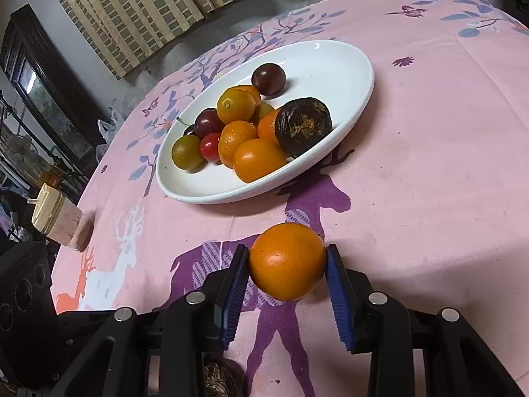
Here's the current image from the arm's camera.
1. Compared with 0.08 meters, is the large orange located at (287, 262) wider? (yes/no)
no
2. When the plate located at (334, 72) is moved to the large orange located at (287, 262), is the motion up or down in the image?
down
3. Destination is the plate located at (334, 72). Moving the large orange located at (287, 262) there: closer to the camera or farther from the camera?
farther
